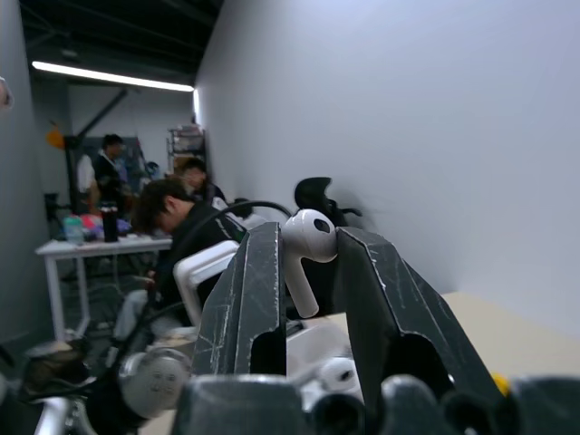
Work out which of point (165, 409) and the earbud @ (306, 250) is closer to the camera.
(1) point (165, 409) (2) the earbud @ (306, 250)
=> 2
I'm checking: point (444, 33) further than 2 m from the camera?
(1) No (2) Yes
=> 1
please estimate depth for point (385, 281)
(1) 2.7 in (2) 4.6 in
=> 1
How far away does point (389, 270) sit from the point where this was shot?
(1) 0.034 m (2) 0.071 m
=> 2
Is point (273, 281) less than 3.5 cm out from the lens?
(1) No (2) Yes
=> 1
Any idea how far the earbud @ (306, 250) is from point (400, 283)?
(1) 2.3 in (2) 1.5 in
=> 2
